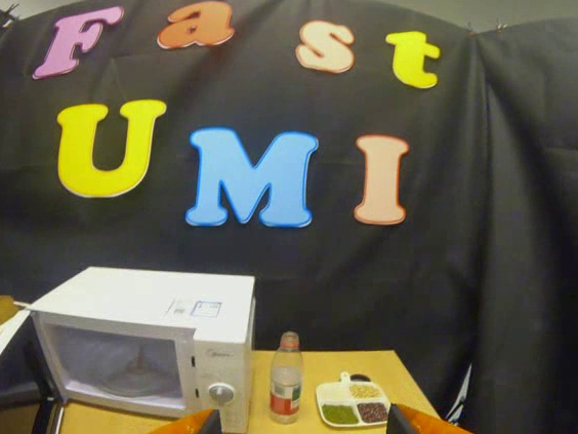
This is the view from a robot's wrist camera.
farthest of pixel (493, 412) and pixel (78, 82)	pixel (78, 82)
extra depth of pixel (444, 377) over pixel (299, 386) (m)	0.335
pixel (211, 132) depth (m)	0.767
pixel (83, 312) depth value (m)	0.461
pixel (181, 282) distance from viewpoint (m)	0.630
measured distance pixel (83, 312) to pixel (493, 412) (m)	1.013
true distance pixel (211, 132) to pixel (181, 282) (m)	0.407
